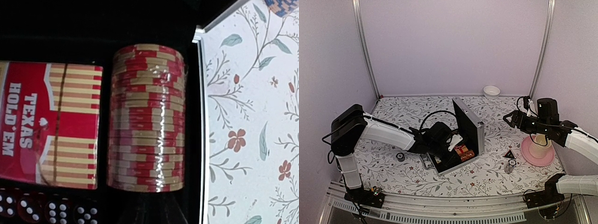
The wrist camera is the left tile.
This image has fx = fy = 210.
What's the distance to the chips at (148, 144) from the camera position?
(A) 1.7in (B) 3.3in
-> (B)
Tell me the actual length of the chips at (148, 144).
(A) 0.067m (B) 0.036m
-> (A)
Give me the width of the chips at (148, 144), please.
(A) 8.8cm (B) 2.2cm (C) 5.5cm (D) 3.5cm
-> (D)
